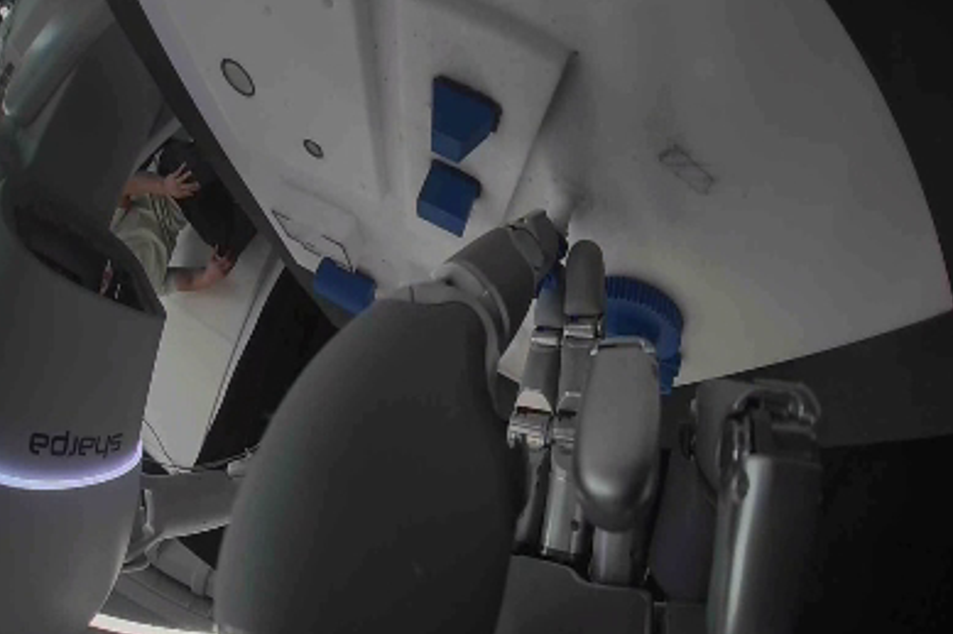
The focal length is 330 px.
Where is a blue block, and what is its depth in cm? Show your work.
Position in the image: (464, 118)
Opposite edges: (442, 155), (471, 90)
Size in pixels = √((471 − 442)² + (155 − 90)²) = 71 px
Real size ≈ 1.9 cm
Distance = focal length × real size / size in pixels = 330 × 1.9 / 71 = 8.8 cm
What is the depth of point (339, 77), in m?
0.099
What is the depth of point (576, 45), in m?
0.070
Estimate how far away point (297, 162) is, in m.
0.157
